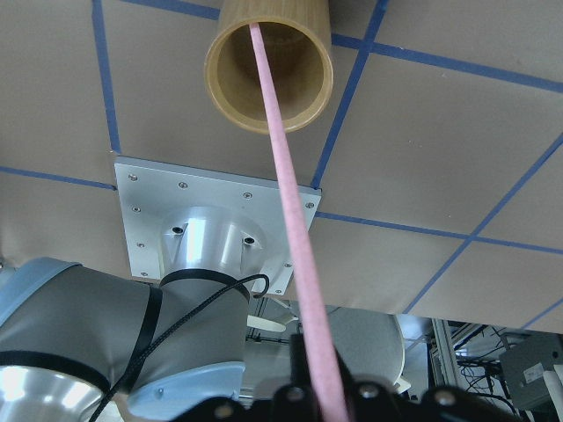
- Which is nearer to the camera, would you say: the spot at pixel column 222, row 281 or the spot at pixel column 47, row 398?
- The spot at pixel column 47, row 398.
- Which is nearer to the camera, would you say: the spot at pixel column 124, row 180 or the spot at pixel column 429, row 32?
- The spot at pixel column 429, row 32.
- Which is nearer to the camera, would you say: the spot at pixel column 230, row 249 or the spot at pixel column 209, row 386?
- The spot at pixel column 209, row 386.
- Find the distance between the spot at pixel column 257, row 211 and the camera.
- About 0.526 m.
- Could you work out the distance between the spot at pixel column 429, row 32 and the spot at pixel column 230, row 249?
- About 0.327 m.
